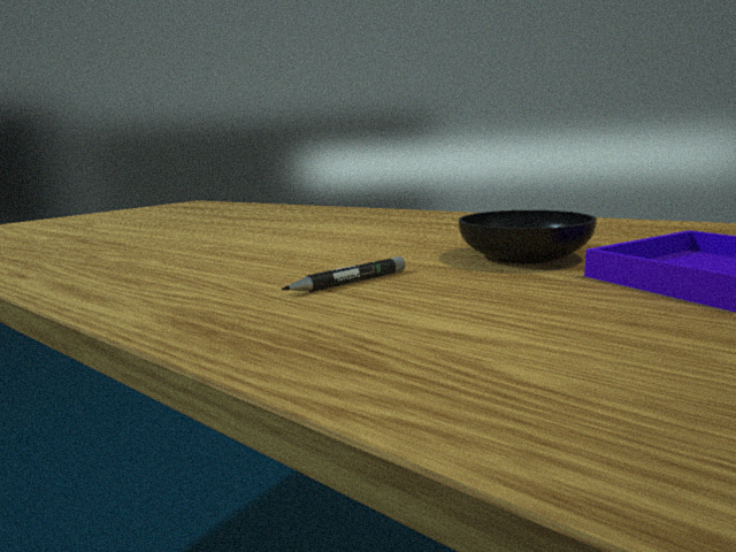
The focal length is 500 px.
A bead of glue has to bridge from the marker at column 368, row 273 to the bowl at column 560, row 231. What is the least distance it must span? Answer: Approx. 70 mm.
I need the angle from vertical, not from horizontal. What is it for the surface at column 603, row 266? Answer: Approx. 0 degrees.
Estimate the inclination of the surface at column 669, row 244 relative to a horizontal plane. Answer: Approx. 90 degrees.
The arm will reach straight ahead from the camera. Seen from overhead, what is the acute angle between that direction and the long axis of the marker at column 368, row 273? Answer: Approx. 55 degrees.
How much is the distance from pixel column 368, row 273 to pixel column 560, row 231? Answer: Approx. 176 mm.
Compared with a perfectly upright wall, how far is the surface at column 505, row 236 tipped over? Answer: Approx. 8 degrees.
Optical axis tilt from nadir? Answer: Approx. 76 degrees.
